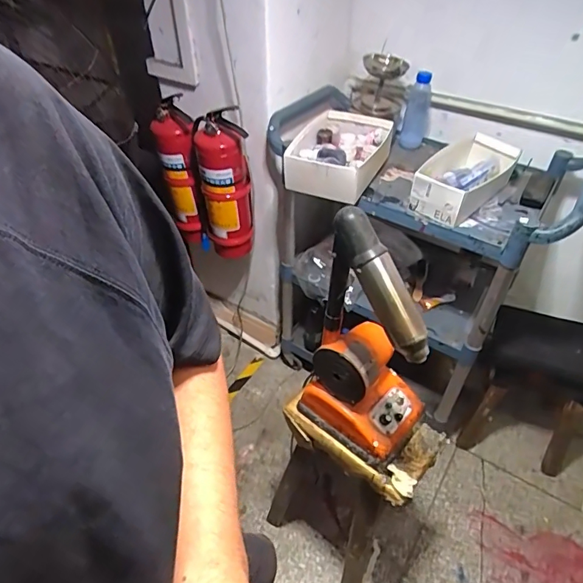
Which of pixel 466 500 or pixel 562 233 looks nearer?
pixel 562 233

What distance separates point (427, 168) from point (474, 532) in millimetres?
1075

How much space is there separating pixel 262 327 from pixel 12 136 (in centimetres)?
156.2

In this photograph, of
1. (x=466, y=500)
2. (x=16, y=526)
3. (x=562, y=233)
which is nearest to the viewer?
(x=16, y=526)

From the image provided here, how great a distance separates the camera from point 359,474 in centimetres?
94.5

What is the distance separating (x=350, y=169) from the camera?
1022 millimetres

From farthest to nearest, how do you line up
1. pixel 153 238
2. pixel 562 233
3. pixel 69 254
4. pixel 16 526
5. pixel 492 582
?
pixel 492 582 > pixel 562 233 > pixel 153 238 > pixel 69 254 > pixel 16 526

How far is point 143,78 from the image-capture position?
1.337 m

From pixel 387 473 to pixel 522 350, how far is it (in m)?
0.611

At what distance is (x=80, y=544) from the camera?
0.637 feet

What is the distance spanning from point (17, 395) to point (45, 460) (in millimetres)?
30

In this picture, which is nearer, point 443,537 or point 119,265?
point 119,265

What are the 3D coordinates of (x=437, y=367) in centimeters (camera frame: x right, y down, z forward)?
(49.4, 25.7, 152.1)

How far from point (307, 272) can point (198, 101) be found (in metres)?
0.578

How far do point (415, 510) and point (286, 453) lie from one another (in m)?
0.451

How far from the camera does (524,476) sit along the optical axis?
4.755 feet

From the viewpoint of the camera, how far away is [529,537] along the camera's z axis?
1.318m

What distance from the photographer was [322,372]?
3.076 ft

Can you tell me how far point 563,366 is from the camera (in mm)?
1229

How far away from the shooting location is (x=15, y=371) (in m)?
0.183

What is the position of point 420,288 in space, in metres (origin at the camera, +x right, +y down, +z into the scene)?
(0.411, -0.011, 1.428)

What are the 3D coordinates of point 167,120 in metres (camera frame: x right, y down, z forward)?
(-0.329, -0.455, 1.192)

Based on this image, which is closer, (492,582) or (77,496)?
(77,496)
